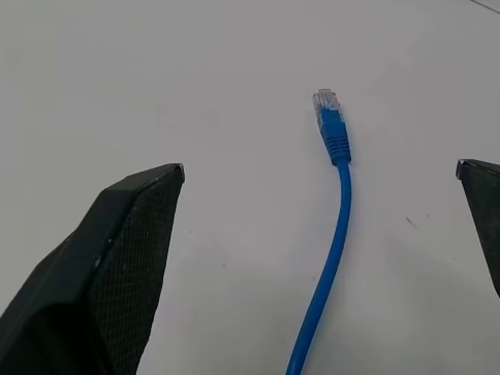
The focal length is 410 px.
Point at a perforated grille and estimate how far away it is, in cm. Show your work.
Position in the image: (126, 287)
Edges: (107, 356), (151, 186)
Apparent size = √((151 - 107)² + (356 - 186)²) = 176 px
Physical size ≈ 3.1 cm
Depth = focal length × physical size / apparent size = 410 × 3.1 / 176 = 7.2 cm
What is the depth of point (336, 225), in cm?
16.4
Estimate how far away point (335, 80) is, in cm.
22.0
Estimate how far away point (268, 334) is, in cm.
13.6
